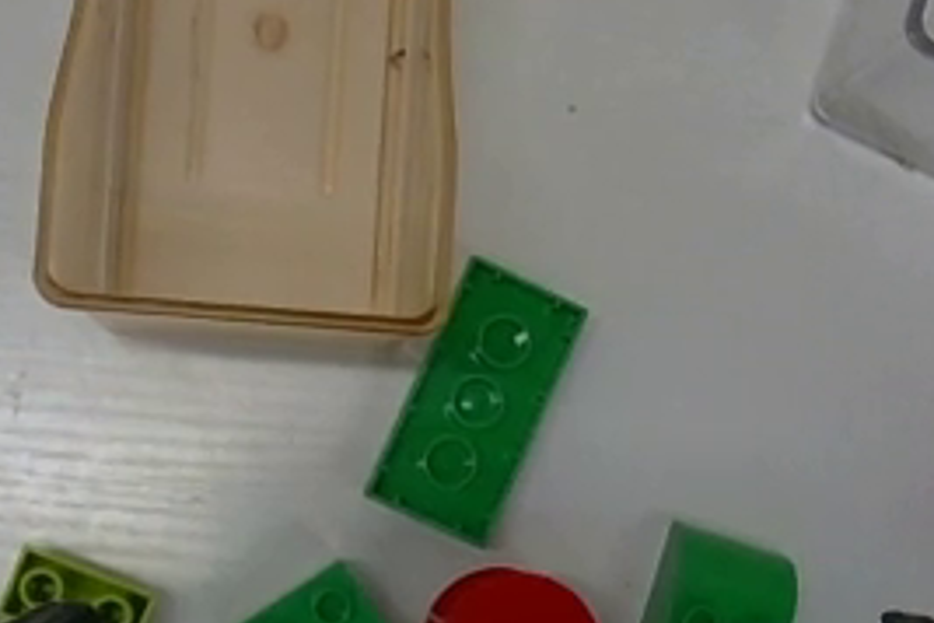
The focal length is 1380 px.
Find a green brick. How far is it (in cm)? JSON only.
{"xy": [473, 407], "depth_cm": 33.3}
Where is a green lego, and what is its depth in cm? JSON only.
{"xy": [722, 600], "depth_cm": 33.3}
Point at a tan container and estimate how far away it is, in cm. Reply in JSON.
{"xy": [250, 145], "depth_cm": 33.2}
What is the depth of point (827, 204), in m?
0.36
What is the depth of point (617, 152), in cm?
34.9
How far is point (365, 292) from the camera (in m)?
0.34
